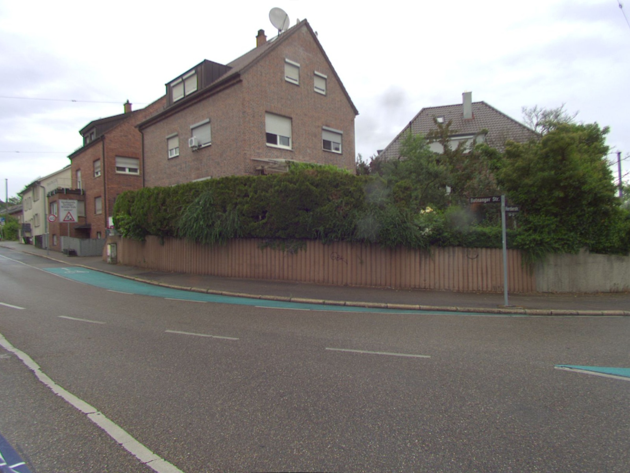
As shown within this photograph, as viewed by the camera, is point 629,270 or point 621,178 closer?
point 621,178

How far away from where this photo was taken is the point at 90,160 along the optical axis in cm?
3126

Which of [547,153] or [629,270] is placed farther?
[629,270]

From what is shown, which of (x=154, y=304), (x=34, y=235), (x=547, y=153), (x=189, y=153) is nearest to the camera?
(x=154, y=304)

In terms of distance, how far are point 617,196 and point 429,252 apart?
689 cm

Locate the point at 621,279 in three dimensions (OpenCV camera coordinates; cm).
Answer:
(1199, 163, 1600)

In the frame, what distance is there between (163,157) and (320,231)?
13022 millimetres

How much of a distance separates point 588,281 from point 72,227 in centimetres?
3465

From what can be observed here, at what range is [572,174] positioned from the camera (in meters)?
13.4

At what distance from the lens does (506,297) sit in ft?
41.8

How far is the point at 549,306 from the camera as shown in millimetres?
11063

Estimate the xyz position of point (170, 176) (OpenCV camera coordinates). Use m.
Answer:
(-8.44, -3.37, 22.49)

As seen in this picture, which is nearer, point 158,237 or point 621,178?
point 621,178

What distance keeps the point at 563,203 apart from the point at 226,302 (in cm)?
1221

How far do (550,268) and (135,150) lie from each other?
28412 mm

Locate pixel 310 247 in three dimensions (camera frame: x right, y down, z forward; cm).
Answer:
(-18, 41, 1487)

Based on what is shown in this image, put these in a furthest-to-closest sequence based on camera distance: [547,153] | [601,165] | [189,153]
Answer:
1. [189,153]
2. [601,165]
3. [547,153]

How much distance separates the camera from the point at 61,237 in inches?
1224

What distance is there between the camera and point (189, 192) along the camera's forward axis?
633 inches

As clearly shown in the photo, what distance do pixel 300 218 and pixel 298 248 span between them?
1.22m

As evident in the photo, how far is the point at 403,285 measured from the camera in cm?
1441

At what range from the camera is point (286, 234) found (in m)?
14.8

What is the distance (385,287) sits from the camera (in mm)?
14316
